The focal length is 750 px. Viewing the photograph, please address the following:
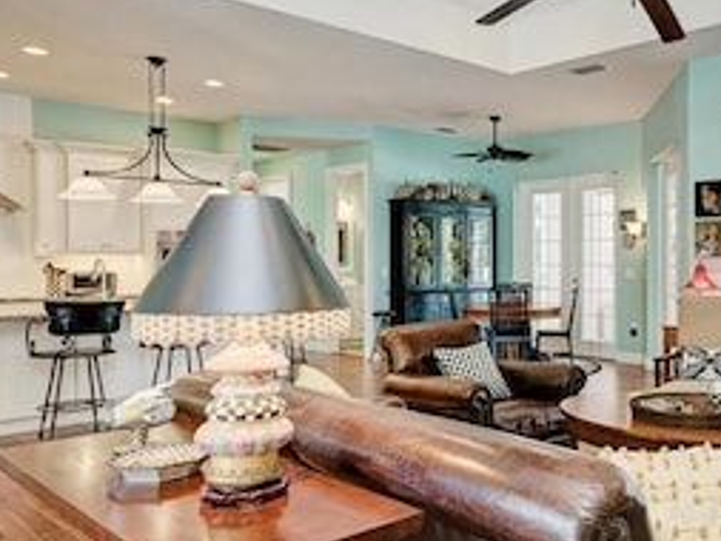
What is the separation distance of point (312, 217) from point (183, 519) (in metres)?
8.84

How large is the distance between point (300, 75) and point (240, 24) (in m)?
1.48

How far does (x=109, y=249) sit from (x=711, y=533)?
26.6 feet

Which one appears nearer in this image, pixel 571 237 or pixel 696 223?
pixel 696 223

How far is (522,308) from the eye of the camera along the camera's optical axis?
850 cm

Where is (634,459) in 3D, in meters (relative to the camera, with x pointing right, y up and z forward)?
(0.68, -0.48, 1.79)

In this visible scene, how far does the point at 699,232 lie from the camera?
18.4ft

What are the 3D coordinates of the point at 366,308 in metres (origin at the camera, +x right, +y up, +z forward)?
(0.18, -0.46, 9.63)

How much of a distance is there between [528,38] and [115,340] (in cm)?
411

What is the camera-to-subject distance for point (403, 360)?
4507mm

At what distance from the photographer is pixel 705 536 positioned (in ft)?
5.18

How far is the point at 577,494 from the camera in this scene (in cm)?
141

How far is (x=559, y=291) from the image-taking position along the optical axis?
9565 mm

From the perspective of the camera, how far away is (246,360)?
1907 millimetres

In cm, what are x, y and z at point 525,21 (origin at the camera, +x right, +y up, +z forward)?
(135, 203, 595)

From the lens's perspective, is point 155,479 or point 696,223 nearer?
point 155,479

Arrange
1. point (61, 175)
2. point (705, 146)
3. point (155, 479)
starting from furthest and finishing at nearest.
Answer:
point (61, 175), point (705, 146), point (155, 479)

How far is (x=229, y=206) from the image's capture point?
1.94 m

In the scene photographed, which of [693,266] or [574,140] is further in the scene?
[574,140]

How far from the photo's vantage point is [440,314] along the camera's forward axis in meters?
9.52

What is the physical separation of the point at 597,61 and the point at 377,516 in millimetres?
4885

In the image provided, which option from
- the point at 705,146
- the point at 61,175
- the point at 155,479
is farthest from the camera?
the point at 61,175

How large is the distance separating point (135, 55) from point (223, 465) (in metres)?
5.31
